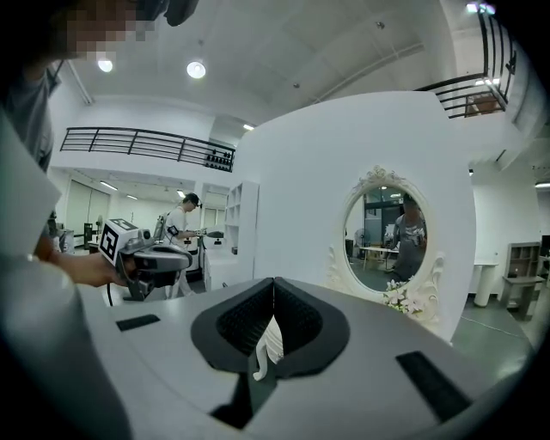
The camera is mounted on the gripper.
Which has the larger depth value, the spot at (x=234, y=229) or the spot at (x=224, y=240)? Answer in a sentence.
My answer is the spot at (x=224, y=240).
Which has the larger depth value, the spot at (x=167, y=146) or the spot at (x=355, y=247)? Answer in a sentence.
My answer is the spot at (x=167, y=146).
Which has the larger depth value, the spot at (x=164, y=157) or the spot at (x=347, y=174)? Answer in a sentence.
My answer is the spot at (x=164, y=157).
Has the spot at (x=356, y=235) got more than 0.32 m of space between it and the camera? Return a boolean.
True
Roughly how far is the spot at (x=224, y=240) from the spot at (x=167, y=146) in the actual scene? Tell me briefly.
approx 3.29 m
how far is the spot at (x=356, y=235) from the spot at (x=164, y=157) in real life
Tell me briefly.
Approximately 4.63 m.
